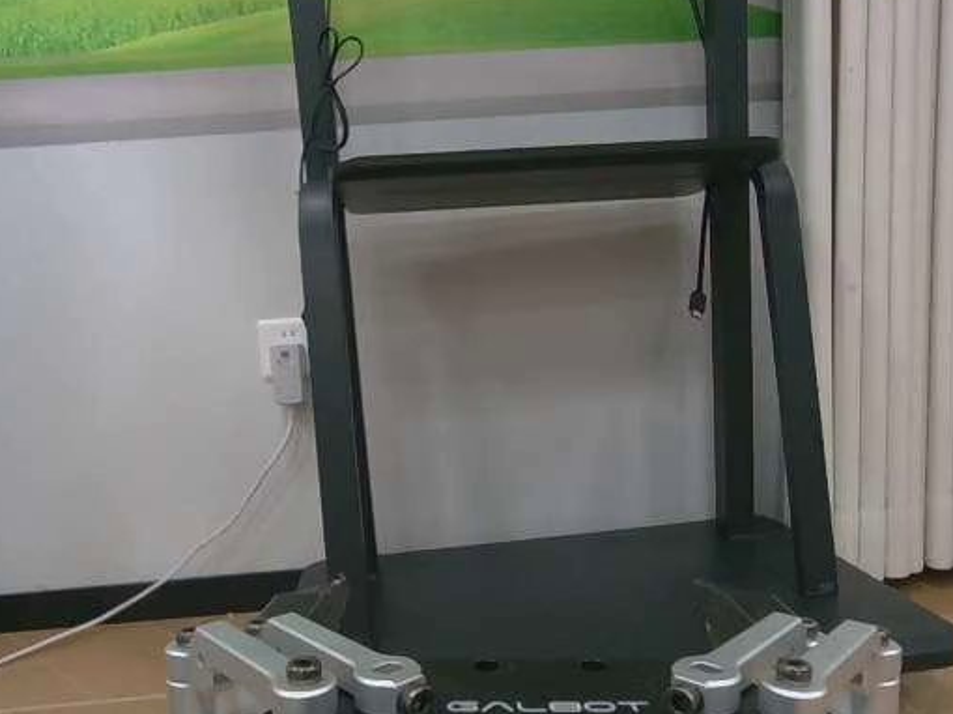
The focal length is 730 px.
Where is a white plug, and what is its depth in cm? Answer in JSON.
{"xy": [281, 337], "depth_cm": 104.5}
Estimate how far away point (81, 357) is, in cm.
104.0
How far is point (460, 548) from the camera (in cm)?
106.9
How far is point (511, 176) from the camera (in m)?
0.789
